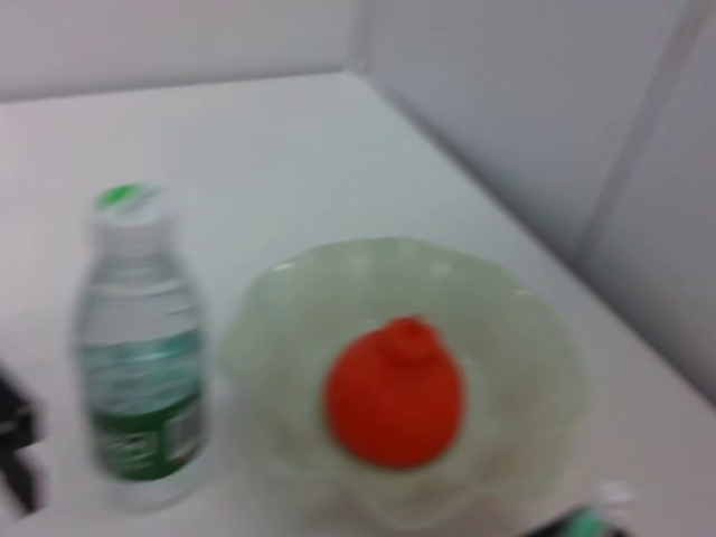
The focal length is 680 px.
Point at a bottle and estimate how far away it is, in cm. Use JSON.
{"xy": [140, 335], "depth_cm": 29.3}
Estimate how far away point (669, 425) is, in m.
0.45
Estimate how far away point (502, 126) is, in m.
0.63
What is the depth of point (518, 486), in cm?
39.0
